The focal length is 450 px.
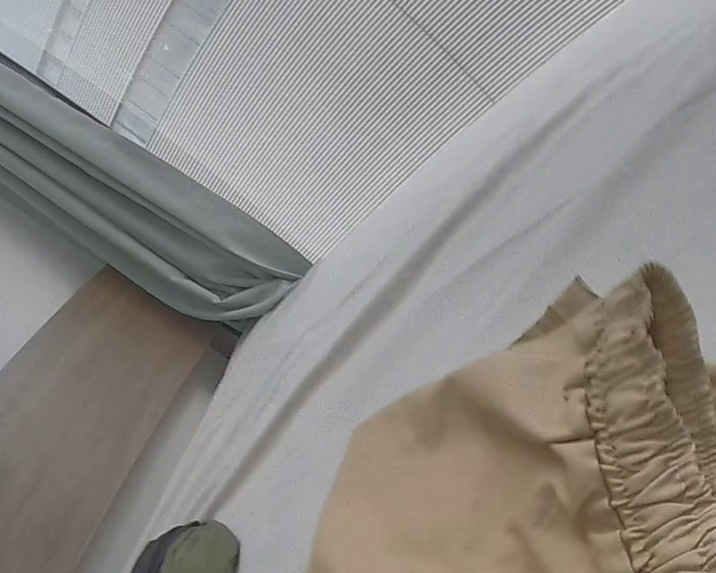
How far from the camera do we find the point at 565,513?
0.13 metres

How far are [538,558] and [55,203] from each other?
1.42 meters

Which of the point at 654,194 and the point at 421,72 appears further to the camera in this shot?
the point at 421,72

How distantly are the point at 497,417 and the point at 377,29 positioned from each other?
43.75 inches

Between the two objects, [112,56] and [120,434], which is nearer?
[120,434]

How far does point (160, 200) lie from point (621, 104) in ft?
3.54

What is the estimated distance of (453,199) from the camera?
2.152 feet

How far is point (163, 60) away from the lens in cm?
116.8

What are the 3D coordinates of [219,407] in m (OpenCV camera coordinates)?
(-0.318, 0.262, 0.986)

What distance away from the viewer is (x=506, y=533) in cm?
14.7

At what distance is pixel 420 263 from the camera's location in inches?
21.21

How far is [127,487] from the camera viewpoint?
93.6cm

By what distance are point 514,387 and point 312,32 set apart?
3.748ft

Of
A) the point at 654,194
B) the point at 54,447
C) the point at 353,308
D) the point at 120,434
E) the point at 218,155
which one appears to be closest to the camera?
the point at 654,194

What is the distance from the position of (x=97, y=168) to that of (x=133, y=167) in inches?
3.76

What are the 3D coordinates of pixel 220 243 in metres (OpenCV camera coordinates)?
(-0.366, -0.124, 1.238)

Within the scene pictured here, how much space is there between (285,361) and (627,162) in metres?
0.57

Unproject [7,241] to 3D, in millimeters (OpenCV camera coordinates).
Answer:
(-1002, -196, 1162)

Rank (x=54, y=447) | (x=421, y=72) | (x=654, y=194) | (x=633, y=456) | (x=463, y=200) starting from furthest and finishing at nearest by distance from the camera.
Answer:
(x=421, y=72), (x=54, y=447), (x=463, y=200), (x=654, y=194), (x=633, y=456)

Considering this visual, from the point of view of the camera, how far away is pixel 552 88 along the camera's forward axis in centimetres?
68.9

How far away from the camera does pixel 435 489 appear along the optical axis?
0.20 metres

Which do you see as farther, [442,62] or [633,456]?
[442,62]

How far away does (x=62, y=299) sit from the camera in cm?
115.6
